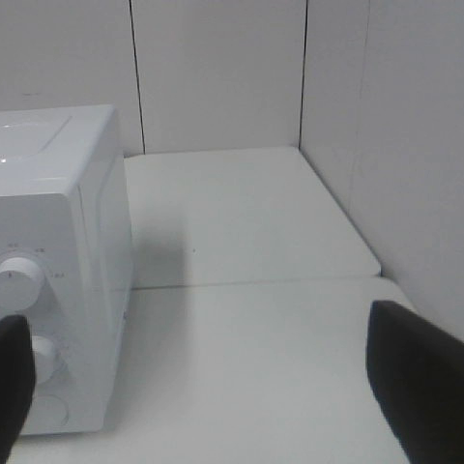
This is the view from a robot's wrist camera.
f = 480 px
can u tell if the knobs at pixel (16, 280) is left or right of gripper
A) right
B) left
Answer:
B) left
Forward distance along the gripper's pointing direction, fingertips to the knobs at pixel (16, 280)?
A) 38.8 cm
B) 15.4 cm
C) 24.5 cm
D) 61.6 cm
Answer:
B) 15.4 cm
